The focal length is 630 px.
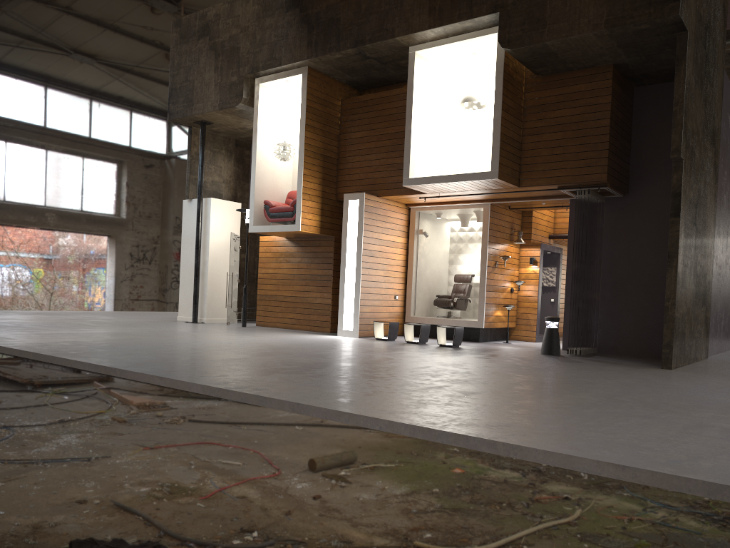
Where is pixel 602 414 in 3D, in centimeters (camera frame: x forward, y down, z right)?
(543, 93, 204)

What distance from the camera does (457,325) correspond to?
45.8 feet

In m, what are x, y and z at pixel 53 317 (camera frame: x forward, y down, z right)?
(15.42, 0.30, -7.62)

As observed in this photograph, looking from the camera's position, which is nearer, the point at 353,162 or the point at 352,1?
the point at 352,1

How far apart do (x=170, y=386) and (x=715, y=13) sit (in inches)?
440

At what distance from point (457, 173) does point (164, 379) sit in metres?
8.89

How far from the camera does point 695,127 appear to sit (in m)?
10.2

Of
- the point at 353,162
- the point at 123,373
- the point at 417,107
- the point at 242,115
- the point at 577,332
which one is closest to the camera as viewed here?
the point at 123,373

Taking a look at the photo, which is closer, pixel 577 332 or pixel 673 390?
pixel 673 390

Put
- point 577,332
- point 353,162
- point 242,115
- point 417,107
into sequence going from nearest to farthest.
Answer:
point 577,332 → point 417,107 → point 353,162 → point 242,115

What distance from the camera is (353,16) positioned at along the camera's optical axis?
12.4m

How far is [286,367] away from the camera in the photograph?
765 cm

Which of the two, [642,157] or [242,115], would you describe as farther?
[242,115]

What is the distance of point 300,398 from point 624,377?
191 inches

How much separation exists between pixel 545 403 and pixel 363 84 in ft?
35.0

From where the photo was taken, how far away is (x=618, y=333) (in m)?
12.1

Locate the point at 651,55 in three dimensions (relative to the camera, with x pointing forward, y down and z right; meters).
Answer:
(10.38, -4.11, 4.72)

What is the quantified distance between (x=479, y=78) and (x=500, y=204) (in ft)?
8.84

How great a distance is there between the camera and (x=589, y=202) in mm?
11310

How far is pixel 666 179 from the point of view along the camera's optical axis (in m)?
11.6

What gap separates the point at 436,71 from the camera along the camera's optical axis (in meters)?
12.8

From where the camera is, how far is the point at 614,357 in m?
11.6

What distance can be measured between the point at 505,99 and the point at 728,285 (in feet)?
24.6
